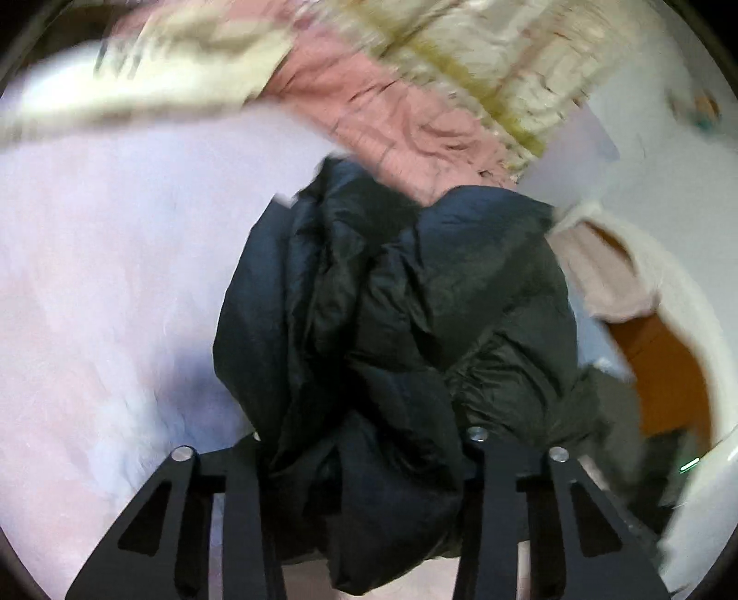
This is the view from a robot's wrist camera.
Operator: How far does the camera sit from the pink quilt seen at (397, 120) in cm? Return JSON.
Robot: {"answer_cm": 56.5}
Operator: How far does the camera sit from point (272, 91) in cm? Return JSON.
Robot: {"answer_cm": 44.9}
Operator: How far does the camera sit from point (164, 288) in cm? Return JSON.
Robot: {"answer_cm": 14.7}
Operator: How far does the camera sit from point (271, 103) in cm? Return JSON.
Robot: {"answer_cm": 45.2}
Operator: How far does the camera sit from point (380, 374) in cm? Return JSON.
Robot: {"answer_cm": 7.7}
Operator: How far does the camera sit from point (322, 325) in cm? Return JSON.
Robot: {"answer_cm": 8.1}
